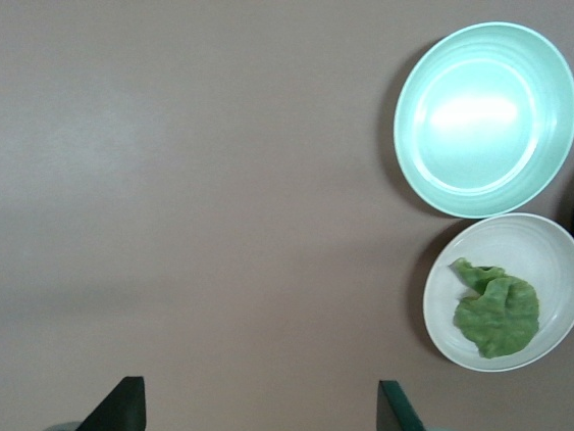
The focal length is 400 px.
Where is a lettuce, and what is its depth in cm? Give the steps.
Location: (497, 315)
Opposite edges: (456, 308), (539, 305)
Size in pixels = sqrt((539 - 456)^2 + (308 - 305)^2) = 83 px
True size: about 10.2 cm
Depth = focal length * true size / size in pixels = 400 * 10.2 / 83 = 49.2 cm
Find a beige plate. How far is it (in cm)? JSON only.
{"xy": [542, 260], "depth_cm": 47.8}
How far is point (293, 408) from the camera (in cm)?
51.4
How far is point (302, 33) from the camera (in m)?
0.408
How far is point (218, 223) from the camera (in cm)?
45.1
